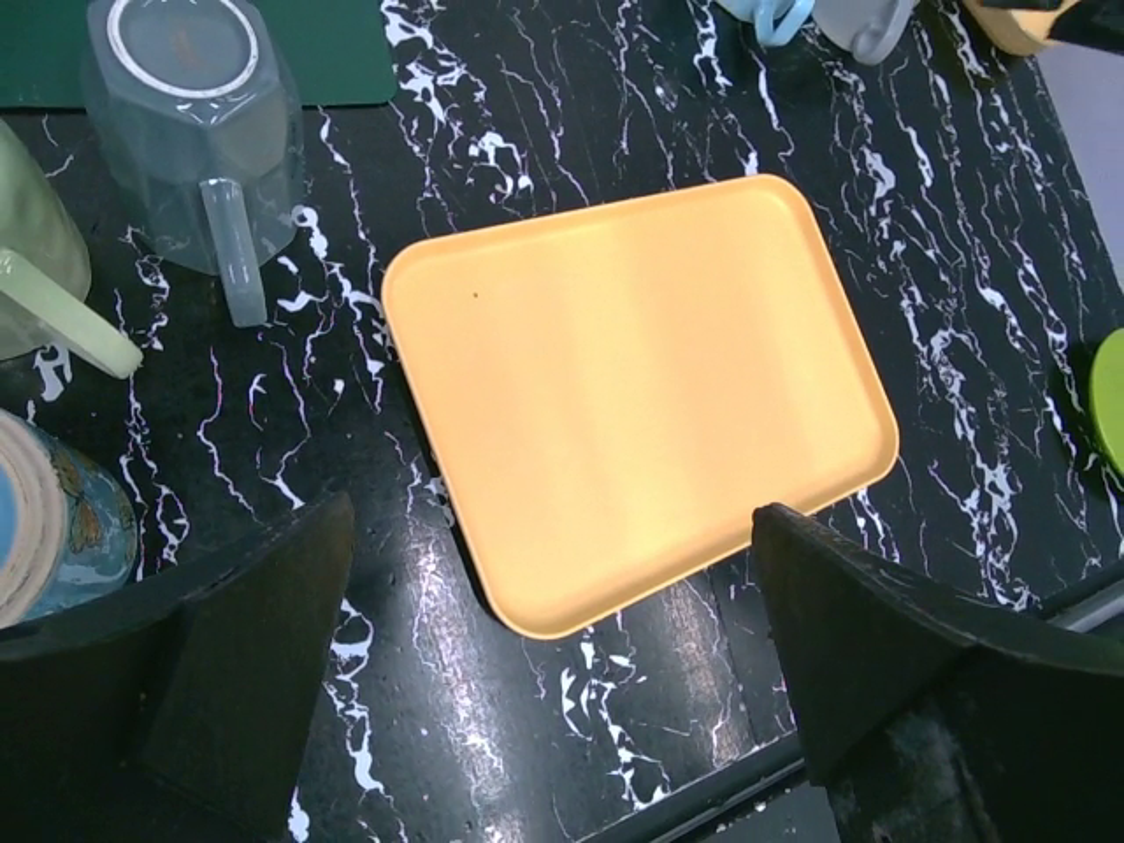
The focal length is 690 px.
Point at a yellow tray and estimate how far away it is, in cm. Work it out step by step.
Position in the image: (641, 369)
Edge pixels: (576, 211), (711, 561)
Apparent size = sqrt((711 - 576)**2 + (561 - 211)**2) = 375 px
Physical size ~ 22.2 cm
Depth = focal length * physical size / apparent size = 690 * 22.2 / 375 = 40.8 cm
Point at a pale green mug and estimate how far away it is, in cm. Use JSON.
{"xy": [44, 262], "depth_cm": 26.0}
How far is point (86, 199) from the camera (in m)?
0.318
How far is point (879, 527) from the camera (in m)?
0.461
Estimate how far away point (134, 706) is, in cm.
7.2
